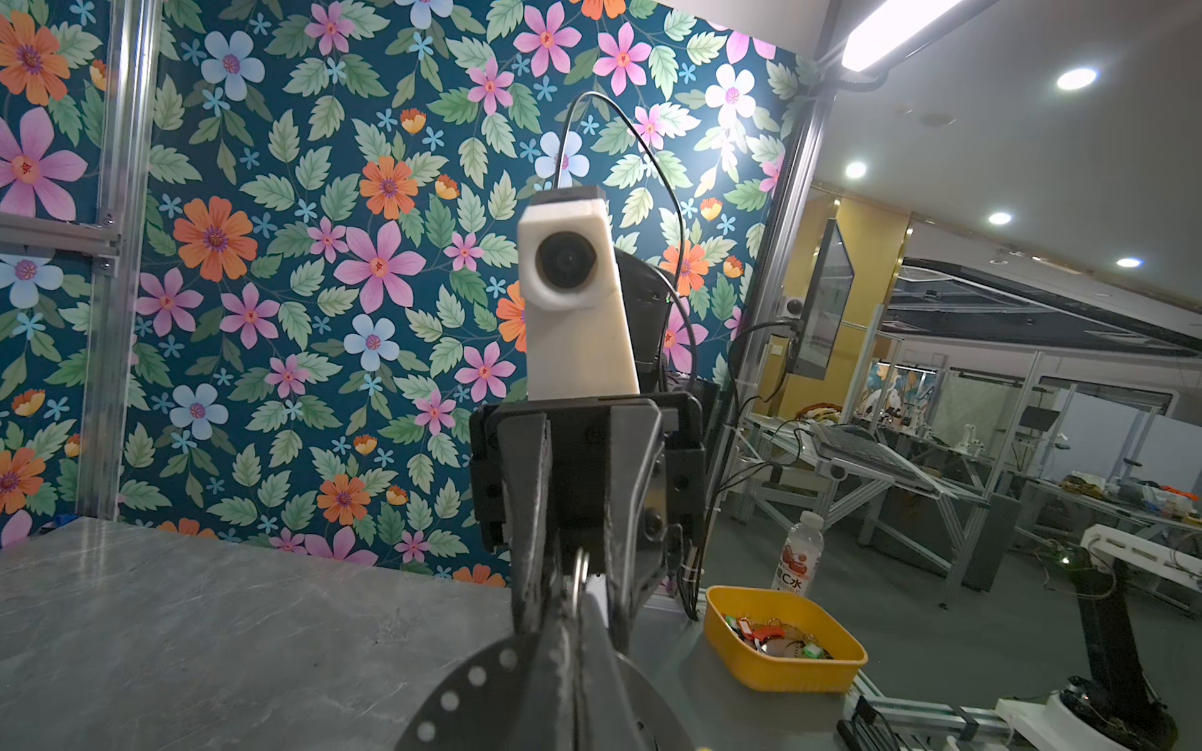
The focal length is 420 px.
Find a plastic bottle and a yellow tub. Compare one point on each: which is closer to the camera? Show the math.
Plastic bottle: pixel (803, 546), depth: about 84.0 cm
Yellow tub: pixel (765, 674), depth: about 62.3 cm
Comparison: 62.3 < 84.0
Closer to the camera: yellow tub
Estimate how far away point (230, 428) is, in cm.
71.0
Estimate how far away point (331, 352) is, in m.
0.710
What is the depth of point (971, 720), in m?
0.657
